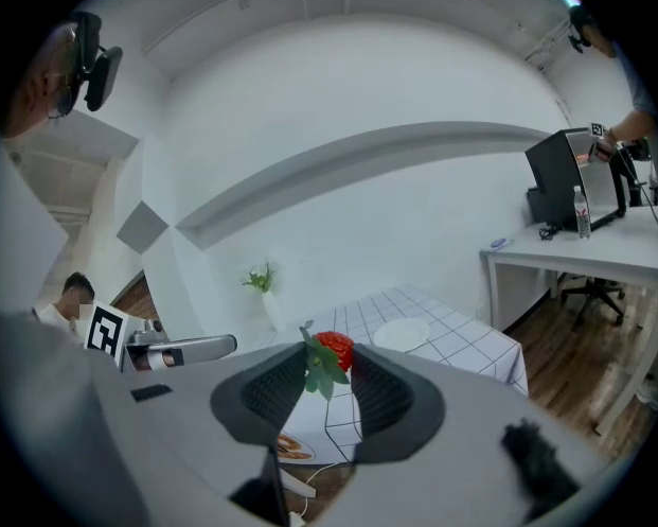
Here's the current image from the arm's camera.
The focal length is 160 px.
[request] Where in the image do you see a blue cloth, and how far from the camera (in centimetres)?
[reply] I can't see the blue cloth here.
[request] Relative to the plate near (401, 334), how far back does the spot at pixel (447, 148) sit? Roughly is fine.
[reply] ~30cm.
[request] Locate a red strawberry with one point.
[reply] (337, 347)
